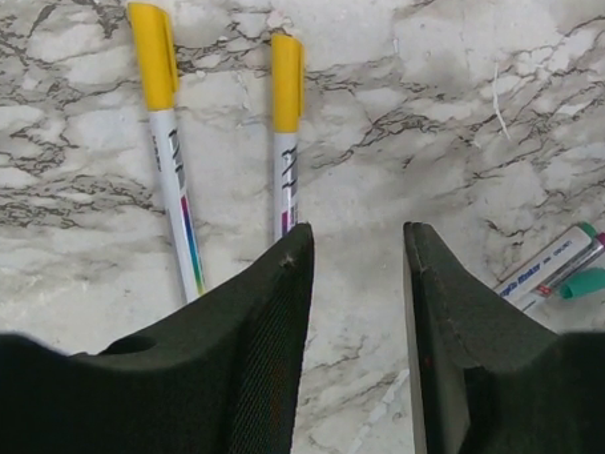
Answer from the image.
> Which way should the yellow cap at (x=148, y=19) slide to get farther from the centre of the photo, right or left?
left
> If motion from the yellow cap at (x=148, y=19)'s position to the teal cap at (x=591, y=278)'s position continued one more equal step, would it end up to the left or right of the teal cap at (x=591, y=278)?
right
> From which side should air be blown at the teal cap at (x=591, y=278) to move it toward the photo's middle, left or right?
right
